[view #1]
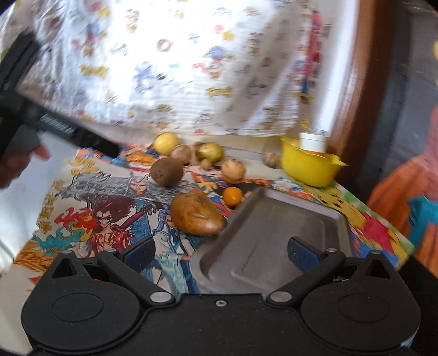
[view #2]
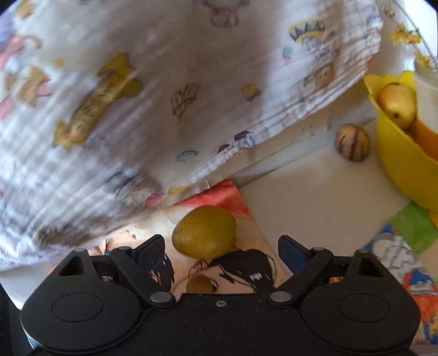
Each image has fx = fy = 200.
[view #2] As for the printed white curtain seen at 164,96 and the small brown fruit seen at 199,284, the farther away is the small brown fruit.
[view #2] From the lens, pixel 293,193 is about twenty-three centimetres away.
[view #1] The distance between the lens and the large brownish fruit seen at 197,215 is twenty-three centimetres.
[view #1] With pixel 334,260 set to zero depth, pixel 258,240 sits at twenty-one centimetres.
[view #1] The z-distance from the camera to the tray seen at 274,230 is thirty-one centimetres.
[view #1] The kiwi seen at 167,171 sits thirty-three centimetres from the camera.
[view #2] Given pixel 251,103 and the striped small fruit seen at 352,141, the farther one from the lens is the striped small fruit seen at 352,141.
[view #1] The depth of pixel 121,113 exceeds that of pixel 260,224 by eight centimetres.
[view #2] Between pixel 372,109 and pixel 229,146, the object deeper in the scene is pixel 372,109.
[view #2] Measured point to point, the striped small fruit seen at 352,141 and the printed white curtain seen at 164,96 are twenty-two centimetres apart.
